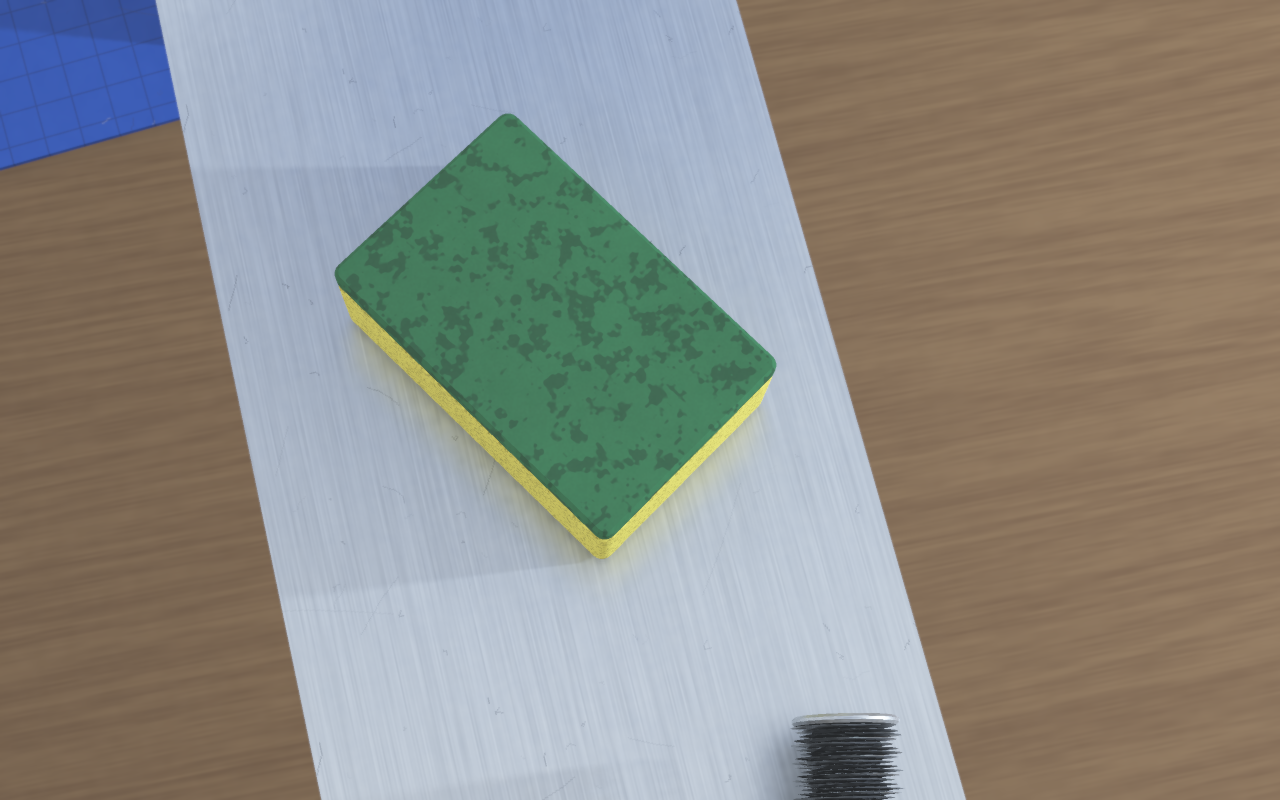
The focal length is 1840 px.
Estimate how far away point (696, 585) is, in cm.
46.4
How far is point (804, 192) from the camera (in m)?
0.756
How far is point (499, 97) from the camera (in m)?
0.494
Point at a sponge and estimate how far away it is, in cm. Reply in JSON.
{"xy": [554, 334], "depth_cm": 44.2}
